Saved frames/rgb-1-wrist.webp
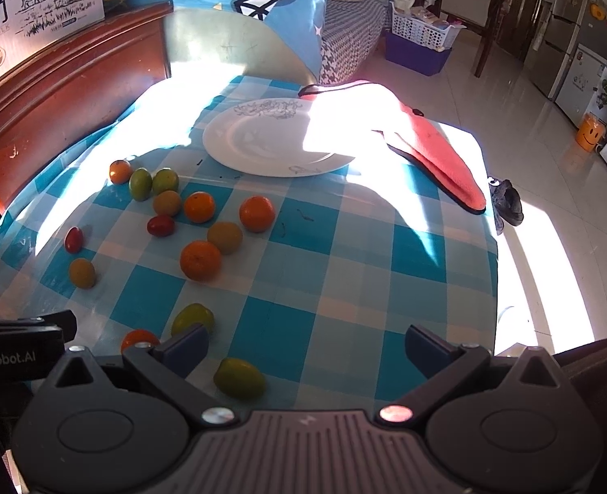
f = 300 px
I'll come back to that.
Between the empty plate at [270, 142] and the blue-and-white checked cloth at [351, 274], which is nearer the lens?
Between the blue-and-white checked cloth at [351, 274] and the empty plate at [270, 142], the one closer to the camera is the blue-and-white checked cloth.
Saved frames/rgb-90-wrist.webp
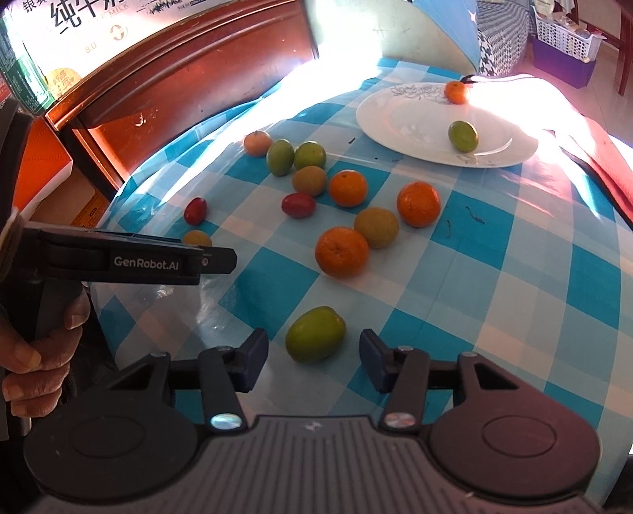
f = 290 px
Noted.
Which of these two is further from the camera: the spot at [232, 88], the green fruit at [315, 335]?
Comparing how far the spot at [232, 88] and the green fruit at [315, 335] are from the camera, the farther is the spot at [232, 88].
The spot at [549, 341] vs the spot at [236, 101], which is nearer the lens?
In the depth comparison of the spot at [549, 341] and the spot at [236, 101], the closer one is the spot at [549, 341].
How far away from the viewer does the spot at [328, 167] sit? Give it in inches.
The spot at [328, 167] has a depth from the camera of 10.5 in.
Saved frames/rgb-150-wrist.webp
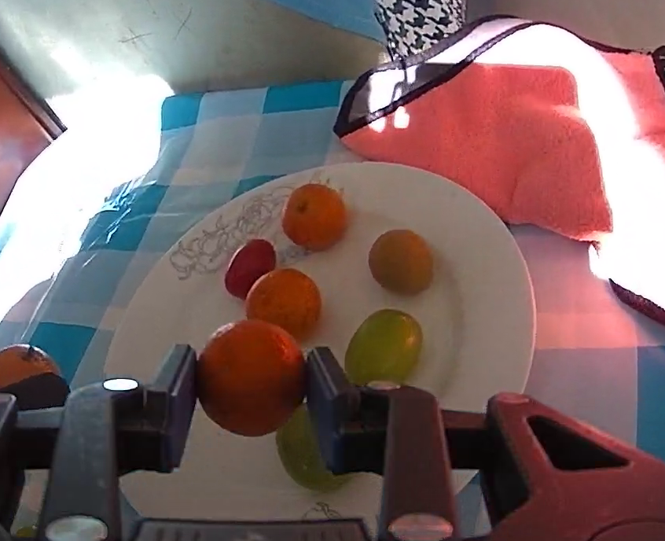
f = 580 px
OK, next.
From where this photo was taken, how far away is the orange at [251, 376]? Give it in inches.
The depth of the orange at [251, 376] is 5.0 in.
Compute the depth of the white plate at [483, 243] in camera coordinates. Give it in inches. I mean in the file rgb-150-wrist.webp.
Along the camera's viewing axis, the white plate at [483, 243] is 9.8 in out.
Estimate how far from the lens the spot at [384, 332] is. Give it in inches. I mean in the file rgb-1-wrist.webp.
The estimated depth of the spot at [384, 332] from the camera is 9.0 in.
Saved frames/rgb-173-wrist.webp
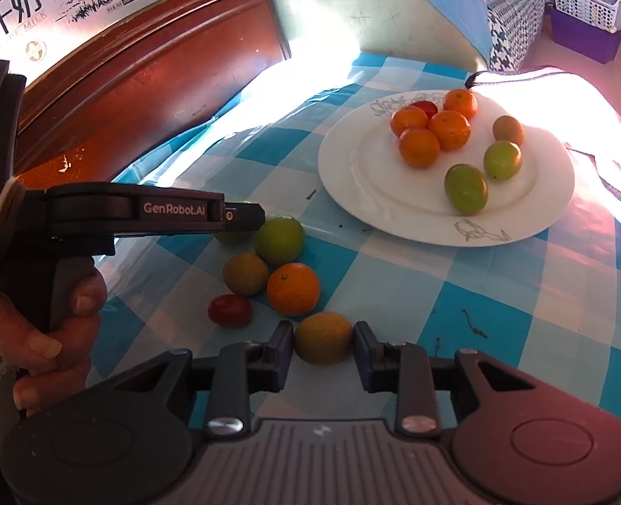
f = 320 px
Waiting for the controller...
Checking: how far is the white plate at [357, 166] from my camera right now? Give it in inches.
In this image, the depth of the white plate at [357, 166] is roughly 9.6 in.
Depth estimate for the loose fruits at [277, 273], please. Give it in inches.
The distance between the lens and the loose fruits at [277, 273] is 7.1 in.
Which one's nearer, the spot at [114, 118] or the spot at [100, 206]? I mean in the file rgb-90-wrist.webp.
Out of the spot at [114, 118] and the spot at [100, 206], closest to the camera is the spot at [114, 118].
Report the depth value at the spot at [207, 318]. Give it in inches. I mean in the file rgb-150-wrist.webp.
The distance from the camera to the spot at [207, 318] comes out to 11.4 in.
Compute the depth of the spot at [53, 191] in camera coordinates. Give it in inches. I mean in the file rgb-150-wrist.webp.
Relative to the camera, the spot at [53, 191] sits at a depth of 17.1 in.
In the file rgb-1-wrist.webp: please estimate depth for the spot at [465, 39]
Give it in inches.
The spot at [465, 39] is at a depth of 103.0 in.
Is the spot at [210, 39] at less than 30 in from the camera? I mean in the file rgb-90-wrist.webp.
yes
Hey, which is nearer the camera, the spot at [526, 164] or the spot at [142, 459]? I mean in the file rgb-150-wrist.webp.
For the spot at [526, 164] versus the spot at [142, 459], closer to the camera is the spot at [142, 459].
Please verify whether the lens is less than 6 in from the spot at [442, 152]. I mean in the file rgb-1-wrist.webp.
no
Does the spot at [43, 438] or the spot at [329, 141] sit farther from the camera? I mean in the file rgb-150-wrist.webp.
For the spot at [43, 438] versus the spot at [329, 141], the deeper object is the spot at [329, 141].
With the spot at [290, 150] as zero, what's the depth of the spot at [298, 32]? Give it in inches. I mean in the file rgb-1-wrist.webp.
Measured from the camera, the spot at [298, 32] sits behind the spot at [290, 150] by 2.9 in.
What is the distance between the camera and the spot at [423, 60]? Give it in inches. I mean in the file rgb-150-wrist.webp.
The photo places the spot at [423, 60] at a depth of 13.3 in.
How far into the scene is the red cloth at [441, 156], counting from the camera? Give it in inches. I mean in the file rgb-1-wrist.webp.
In camera coordinates, the red cloth at [441, 156] has a depth of 13.0 in.
